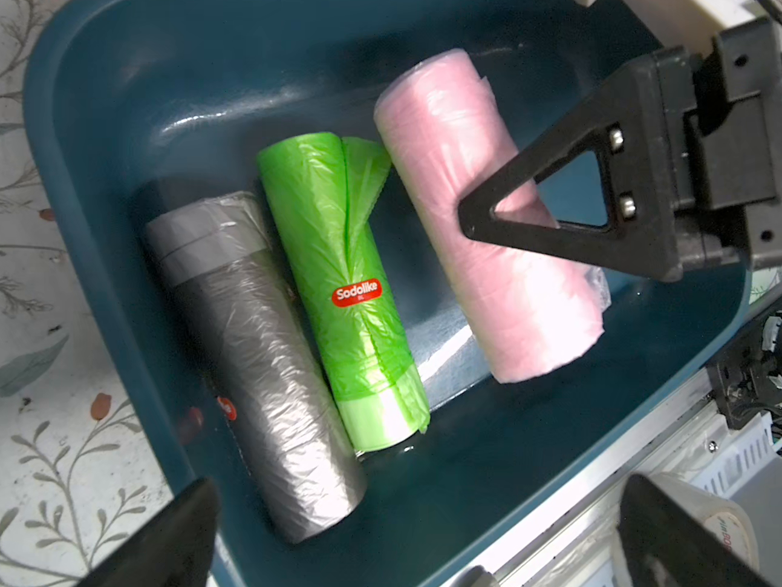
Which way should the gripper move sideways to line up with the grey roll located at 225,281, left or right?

Left

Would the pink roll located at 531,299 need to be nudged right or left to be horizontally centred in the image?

Left

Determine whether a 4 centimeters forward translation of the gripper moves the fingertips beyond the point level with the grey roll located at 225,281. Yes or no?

No

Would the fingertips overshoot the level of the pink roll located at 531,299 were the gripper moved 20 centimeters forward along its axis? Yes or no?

Yes

